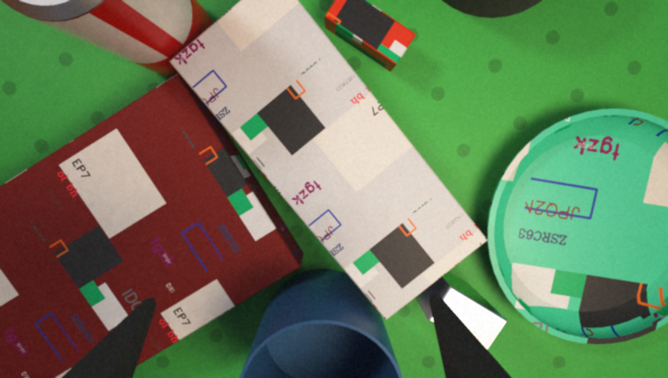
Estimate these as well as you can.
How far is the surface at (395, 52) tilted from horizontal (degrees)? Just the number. 0
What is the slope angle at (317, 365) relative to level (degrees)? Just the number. 0
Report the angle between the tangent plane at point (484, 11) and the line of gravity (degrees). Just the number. 0
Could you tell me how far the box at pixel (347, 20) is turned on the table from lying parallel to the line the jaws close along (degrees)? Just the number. 33
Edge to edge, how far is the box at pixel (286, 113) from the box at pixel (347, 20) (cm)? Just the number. 1.2
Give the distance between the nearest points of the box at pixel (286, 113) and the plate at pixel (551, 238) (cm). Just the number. 1.5
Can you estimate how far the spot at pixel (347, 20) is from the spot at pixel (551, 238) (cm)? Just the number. 20.2
